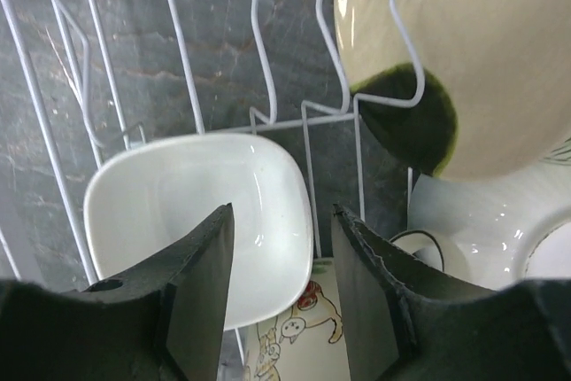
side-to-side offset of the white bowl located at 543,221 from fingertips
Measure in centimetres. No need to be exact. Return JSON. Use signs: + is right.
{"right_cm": 12}
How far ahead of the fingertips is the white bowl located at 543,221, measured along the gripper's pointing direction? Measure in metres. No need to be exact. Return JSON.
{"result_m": 0.01}
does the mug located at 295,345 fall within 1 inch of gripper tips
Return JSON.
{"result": false}
